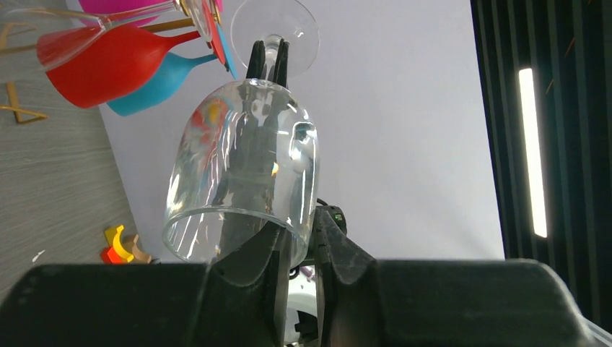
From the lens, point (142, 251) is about 732mm away.
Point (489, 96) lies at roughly 2483mm from the camera.
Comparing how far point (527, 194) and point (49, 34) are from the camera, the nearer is point (49, 34).
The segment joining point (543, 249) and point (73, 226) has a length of 2815mm.
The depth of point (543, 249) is 2281mm.
